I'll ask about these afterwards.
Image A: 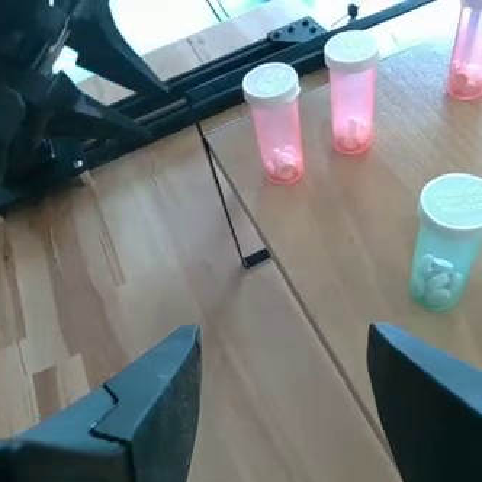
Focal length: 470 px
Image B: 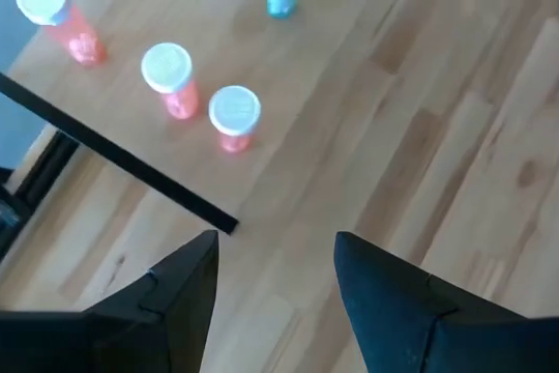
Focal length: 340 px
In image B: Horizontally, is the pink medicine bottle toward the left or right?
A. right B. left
B

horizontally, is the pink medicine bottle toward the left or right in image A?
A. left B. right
B

